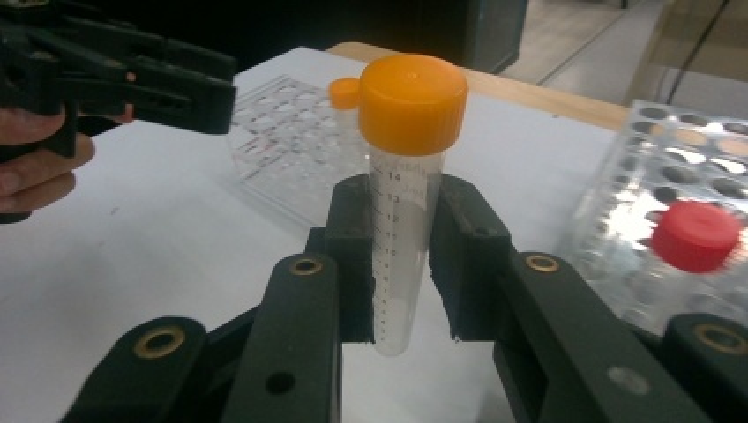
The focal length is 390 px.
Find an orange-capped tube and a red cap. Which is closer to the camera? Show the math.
Orange-capped tube: at (413, 85), depth ≈ 6.4 cm
Red cap: at (697, 231), depth ≈ 10.8 cm
Compare the depths: 6.4 < 10.8
Answer: orange-capped tube
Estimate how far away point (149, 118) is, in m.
0.164
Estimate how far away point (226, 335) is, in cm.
7.2
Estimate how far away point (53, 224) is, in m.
0.328
